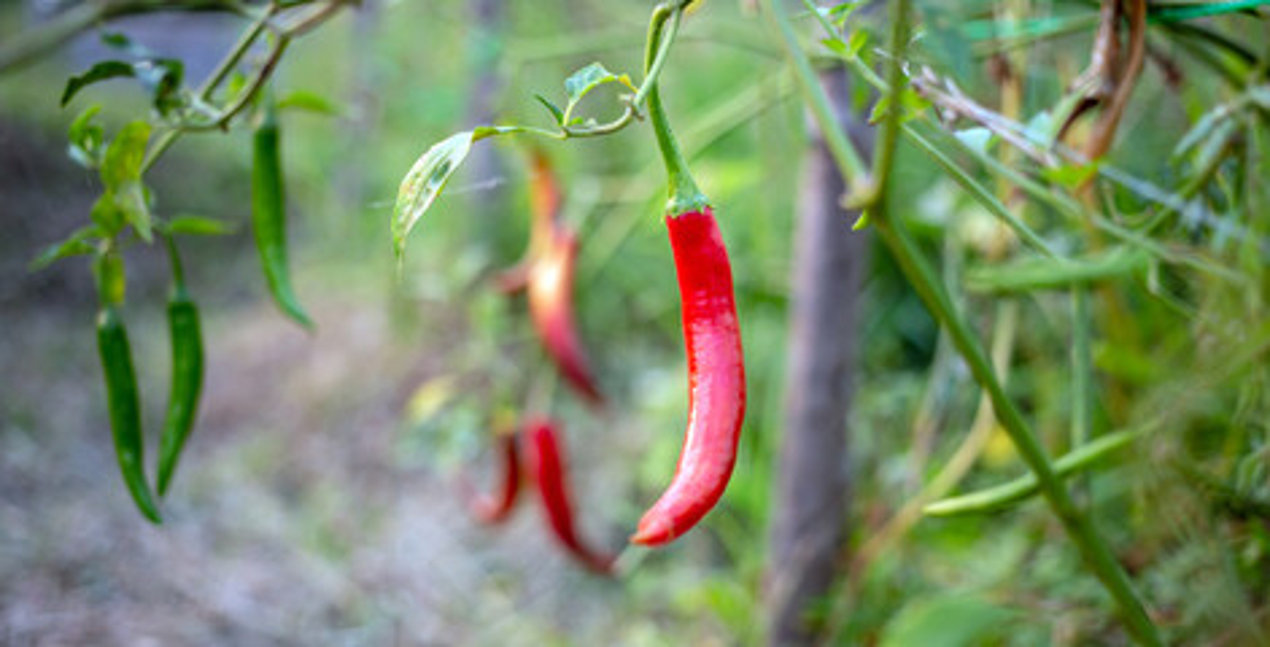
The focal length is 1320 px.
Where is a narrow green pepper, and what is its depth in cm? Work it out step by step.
Position in the image: (273, 217)
Edge pixels: (265, 111), (289, 316)
Size in pixels = sqrt((289 - 265)**2 + (316 - 111)**2) = 206 px
Actual size ~ 7.3 cm
Distance from the camera = focal length * actual size / size in pixels = 1320 * 7.3 / 206 = 46.8 cm
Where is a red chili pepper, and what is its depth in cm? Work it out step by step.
Position in the image: (702, 381)
Edge pixels: (691, 527), (713, 214)
Size in pixels = sqrt((713 - 691)**2 + (527 - 214)**2) = 314 px
Actual size ~ 7.9 cm
Distance from the camera = focal length * actual size / size in pixels = 1320 * 7.9 / 314 = 33.2 cm
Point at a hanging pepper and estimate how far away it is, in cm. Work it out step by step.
Position in the image: (122, 386)
Edge pixels: (103, 254), (152, 521)
Size in pixels = sqrt((152 - 103)**2 + (521 - 254)**2) = 271 px
Actual size ~ 9.1 cm
Distance from the camera = focal length * actual size / size in pixels = 1320 * 9.1 / 271 = 44.3 cm
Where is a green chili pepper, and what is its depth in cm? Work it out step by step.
Position in the image: (182, 376)
Edge pixels: (163, 494), (173, 243)
Size in pixels = sqrt((173 - 163)**2 + (494 - 243)**2) = 251 px
Actual size ~ 8.6 cm
Distance from the camera = focal length * actual size / size in pixels = 1320 * 8.6 / 251 = 45.2 cm
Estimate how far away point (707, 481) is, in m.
0.327
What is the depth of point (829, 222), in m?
0.643
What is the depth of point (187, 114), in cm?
41.8
